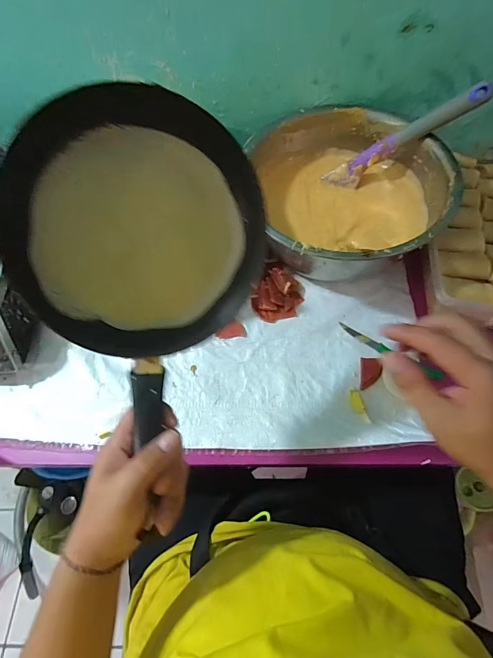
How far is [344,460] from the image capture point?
0.434 meters

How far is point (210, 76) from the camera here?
55.0cm

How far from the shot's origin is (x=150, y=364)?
0.327 metres

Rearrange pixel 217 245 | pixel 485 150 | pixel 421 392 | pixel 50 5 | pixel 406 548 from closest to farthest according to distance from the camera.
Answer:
pixel 421 392
pixel 217 245
pixel 406 548
pixel 50 5
pixel 485 150

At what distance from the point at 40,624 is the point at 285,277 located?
0.473m

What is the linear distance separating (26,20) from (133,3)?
155 millimetres

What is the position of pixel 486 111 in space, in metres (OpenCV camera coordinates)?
(0.398, -0.361, 0.590)

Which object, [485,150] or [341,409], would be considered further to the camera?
[485,150]

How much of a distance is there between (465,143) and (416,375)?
1.868 ft

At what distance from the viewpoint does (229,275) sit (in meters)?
0.347

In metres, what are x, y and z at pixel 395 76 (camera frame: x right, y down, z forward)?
(0.230, -0.389, 0.549)

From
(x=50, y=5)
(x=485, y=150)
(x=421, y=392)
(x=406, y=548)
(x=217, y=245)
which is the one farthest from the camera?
(x=485, y=150)

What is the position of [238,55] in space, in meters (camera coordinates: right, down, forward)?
(-0.013, -0.407, 0.529)

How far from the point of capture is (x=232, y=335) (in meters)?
0.529

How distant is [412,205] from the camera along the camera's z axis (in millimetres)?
559

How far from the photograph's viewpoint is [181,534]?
46.6 cm

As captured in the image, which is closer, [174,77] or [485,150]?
[174,77]

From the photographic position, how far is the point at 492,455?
25.8cm

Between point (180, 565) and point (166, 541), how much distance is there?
4.4 cm

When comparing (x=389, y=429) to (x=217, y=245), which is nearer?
(x=217, y=245)

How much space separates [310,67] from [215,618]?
0.697 m

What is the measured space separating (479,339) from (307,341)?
0.265m

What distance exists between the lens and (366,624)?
0.901 ft
